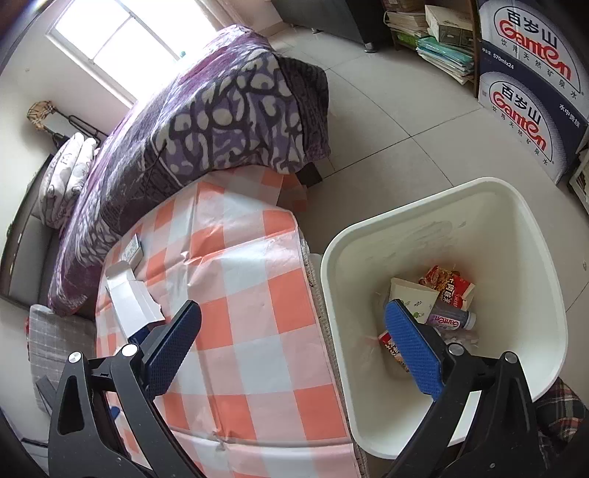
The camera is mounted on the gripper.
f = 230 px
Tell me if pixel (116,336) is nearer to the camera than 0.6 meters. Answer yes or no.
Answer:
yes
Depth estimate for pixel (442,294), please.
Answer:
That's 0.304 meters.
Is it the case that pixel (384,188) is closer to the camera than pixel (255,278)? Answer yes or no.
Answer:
no
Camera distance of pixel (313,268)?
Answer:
About 0.220 meters from the camera.
